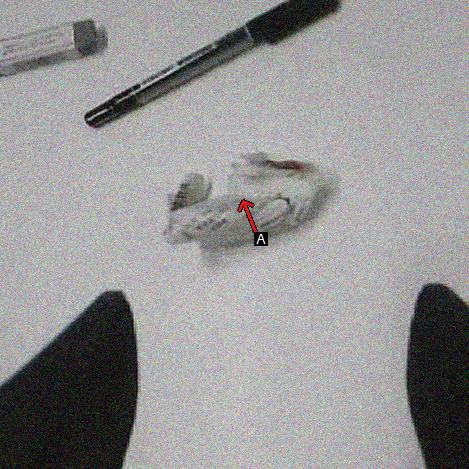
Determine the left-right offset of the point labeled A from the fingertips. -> It's 0.010 meters to the left.
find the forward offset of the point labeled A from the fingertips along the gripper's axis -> About 0.159 meters.
